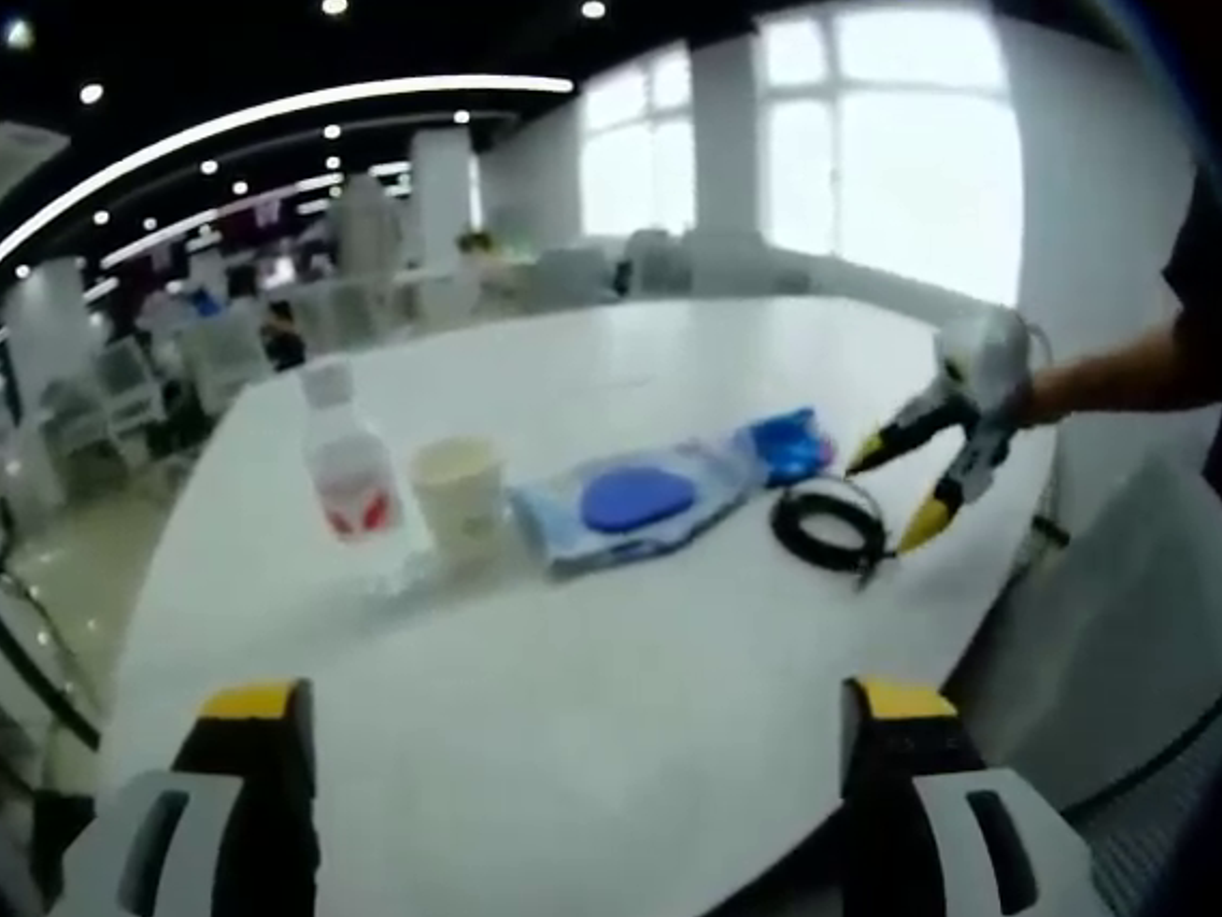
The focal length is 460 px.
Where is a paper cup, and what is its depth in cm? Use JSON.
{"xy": [455, 472], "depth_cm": 30.8}
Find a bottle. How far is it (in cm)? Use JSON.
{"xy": [349, 463], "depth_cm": 26.2}
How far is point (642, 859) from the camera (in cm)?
16.3
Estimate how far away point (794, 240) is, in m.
2.298
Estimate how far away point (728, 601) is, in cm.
30.6
